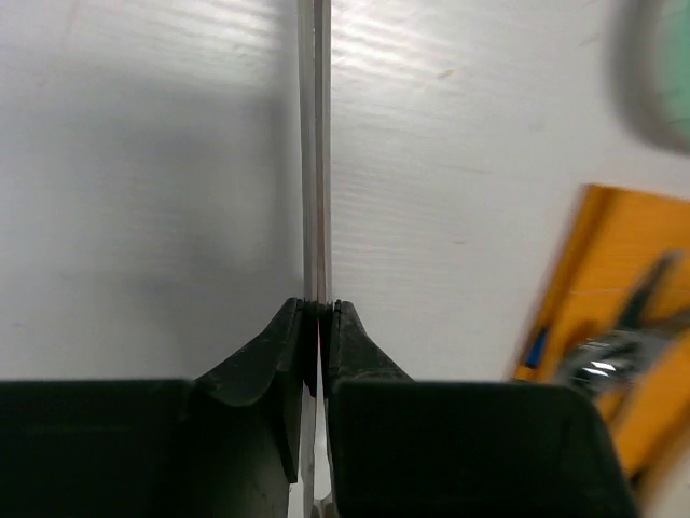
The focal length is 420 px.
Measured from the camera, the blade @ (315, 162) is 15 cm away.
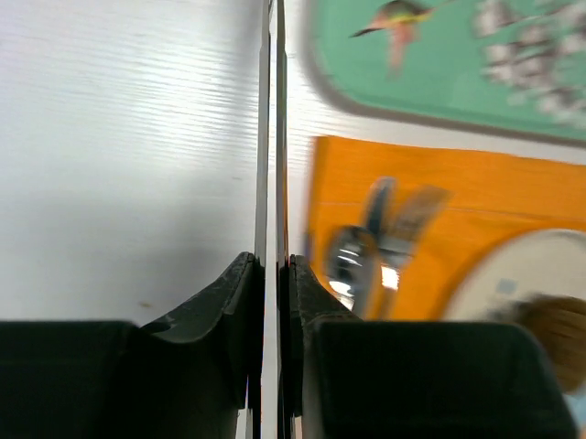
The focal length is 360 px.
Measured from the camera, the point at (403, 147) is 25 cm away.
